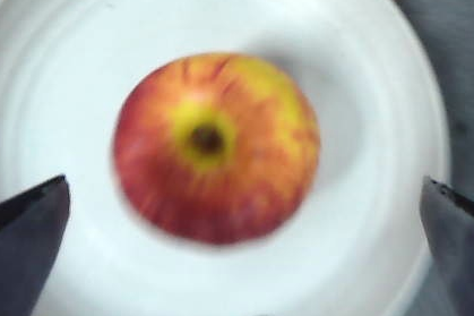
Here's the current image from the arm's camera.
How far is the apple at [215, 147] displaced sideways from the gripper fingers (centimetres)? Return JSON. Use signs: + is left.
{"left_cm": 1.2}
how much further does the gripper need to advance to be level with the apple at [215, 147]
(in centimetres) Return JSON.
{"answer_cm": 2.1}
